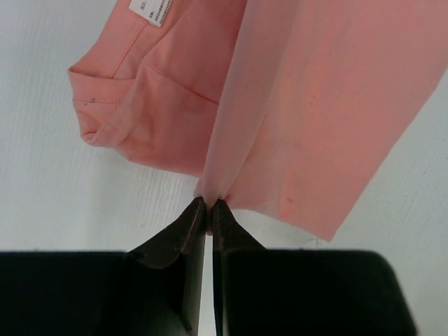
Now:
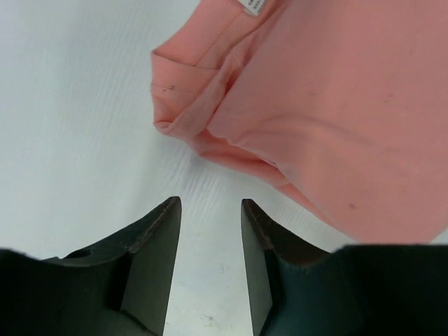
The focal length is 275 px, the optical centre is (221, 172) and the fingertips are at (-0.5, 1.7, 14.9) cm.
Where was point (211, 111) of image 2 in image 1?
[131, 119]
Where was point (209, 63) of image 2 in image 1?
[125, 73]
